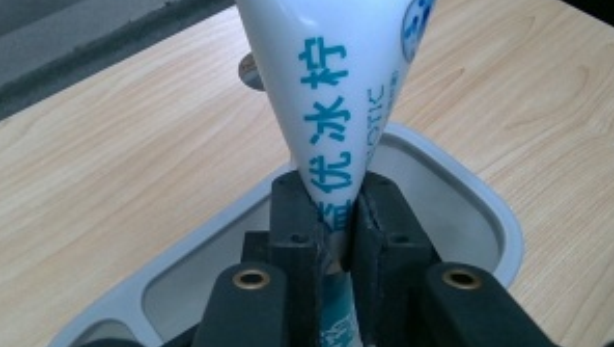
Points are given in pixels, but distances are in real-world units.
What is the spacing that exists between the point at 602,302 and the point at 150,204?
0.870 feet

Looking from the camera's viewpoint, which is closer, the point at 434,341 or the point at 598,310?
the point at 434,341

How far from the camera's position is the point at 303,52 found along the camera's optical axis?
0.220ft

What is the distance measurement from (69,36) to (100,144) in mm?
1178

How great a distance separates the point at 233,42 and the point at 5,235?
0.217 m

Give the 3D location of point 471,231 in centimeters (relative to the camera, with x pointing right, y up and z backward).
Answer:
(5.9, -2.1, -16.3)

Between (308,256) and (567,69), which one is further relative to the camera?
(567,69)

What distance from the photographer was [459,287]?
7.0 centimetres

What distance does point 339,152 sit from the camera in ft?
0.260

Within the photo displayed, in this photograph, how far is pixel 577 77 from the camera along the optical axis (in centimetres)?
35.2

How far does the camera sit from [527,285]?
254 mm

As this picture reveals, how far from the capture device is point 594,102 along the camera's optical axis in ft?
1.106

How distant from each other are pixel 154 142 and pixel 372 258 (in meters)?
0.256

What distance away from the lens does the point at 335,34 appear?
6.6cm

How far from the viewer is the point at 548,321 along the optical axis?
243 mm

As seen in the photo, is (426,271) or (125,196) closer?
(426,271)

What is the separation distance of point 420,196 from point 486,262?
35 millimetres

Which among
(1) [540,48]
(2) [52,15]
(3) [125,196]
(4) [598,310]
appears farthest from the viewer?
(2) [52,15]

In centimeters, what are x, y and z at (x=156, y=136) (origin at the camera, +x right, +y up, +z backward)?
(-10.5, 2.6, -30.9)

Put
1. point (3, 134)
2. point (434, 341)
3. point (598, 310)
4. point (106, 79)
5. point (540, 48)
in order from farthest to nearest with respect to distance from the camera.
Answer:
point (540, 48) → point (106, 79) → point (3, 134) → point (598, 310) → point (434, 341)

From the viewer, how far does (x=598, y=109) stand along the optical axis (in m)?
0.333

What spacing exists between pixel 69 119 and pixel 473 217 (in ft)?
0.929

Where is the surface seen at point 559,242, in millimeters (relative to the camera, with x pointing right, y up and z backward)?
(148, -40, -270)
